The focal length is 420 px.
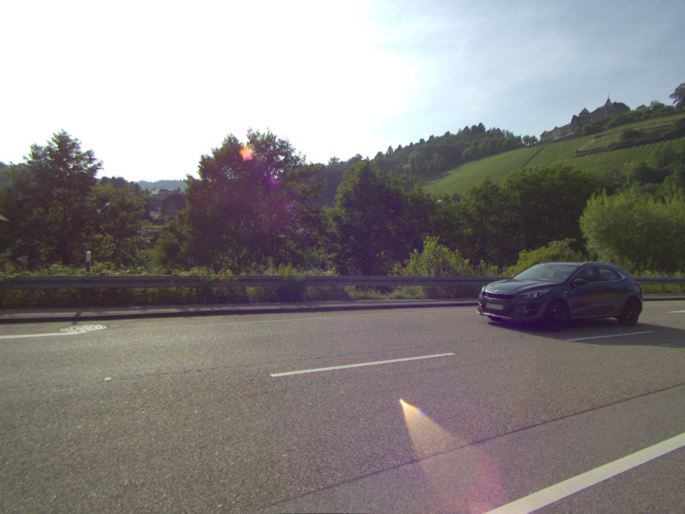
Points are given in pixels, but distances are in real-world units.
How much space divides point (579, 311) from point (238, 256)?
22.2 m

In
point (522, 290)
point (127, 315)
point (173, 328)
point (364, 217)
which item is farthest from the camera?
point (364, 217)

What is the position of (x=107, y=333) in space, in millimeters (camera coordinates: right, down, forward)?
(-4033, 1261, 7075)

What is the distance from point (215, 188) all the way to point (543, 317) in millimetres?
22872

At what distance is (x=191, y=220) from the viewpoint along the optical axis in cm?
2790

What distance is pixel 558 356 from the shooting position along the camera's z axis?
6580 mm

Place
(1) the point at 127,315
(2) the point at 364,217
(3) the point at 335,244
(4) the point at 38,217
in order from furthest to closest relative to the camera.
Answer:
(3) the point at 335,244 > (2) the point at 364,217 > (4) the point at 38,217 > (1) the point at 127,315

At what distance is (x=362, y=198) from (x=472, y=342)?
31.2 metres

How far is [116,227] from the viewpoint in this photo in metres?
21.4

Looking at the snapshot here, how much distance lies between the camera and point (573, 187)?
63519 mm

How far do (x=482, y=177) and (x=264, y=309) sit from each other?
55570mm

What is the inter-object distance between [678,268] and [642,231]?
2718 mm

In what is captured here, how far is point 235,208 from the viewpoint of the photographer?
2664 centimetres

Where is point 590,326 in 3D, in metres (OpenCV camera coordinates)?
(5.51, 1.48, 9.62)

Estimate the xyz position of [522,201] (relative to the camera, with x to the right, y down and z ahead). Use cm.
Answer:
(2423, -720, 5804)

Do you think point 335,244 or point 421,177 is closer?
point 335,244

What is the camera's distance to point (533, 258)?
24.4m

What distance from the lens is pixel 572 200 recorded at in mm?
62562

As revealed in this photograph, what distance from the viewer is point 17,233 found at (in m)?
19.0

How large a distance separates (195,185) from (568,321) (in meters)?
25.4

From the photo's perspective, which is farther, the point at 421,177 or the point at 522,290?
the point at 421,177

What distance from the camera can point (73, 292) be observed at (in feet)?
33.6
